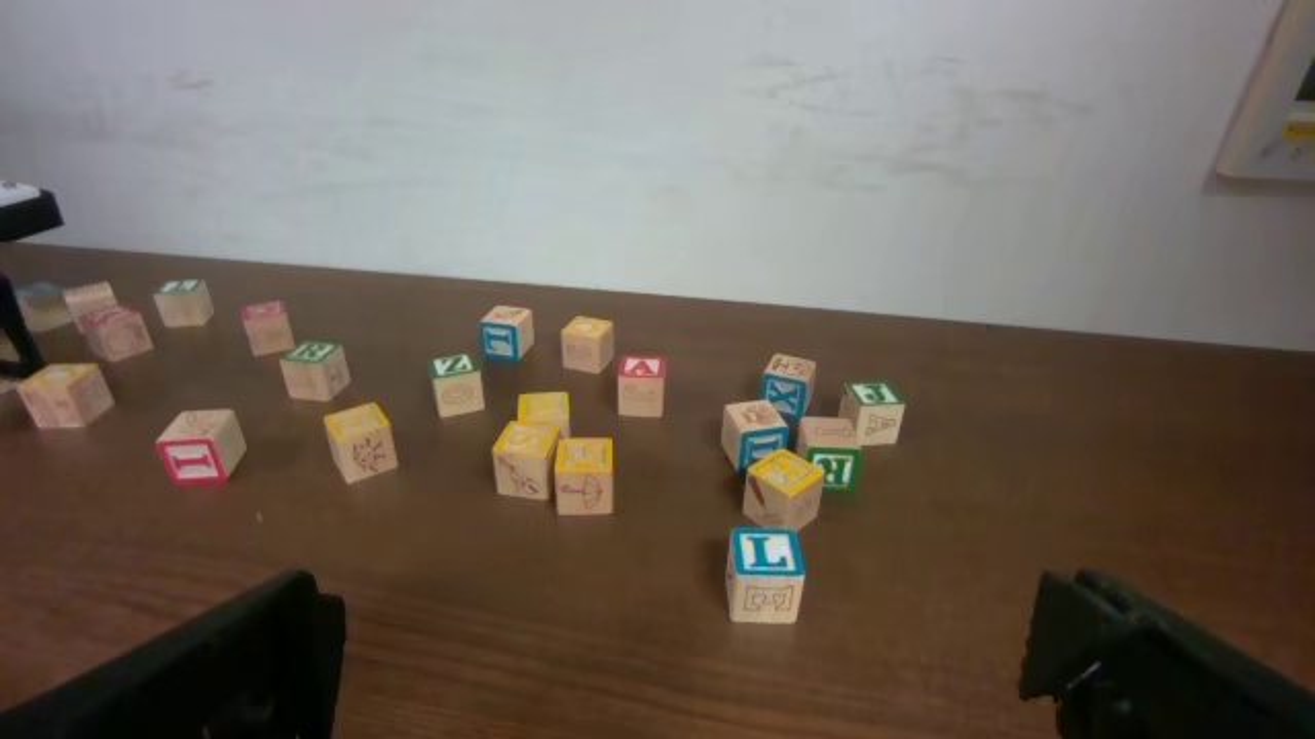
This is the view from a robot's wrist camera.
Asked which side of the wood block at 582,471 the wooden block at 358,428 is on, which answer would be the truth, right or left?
left

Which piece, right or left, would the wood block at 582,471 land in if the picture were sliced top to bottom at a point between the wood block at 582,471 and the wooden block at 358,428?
right

